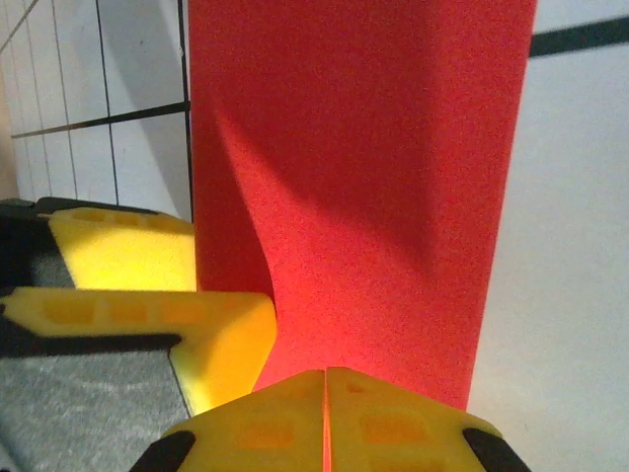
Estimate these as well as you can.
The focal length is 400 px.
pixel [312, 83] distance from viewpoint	10.4 cm.
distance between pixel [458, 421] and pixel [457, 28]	7.1 cm.
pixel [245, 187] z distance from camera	12.8 cm.
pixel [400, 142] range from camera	8.9 cm.
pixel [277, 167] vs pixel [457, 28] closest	Pixel [457, 28].
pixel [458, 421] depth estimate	6.4 cm.
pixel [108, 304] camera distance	9.1 cm.
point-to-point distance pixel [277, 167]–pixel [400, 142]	4.2 cm.
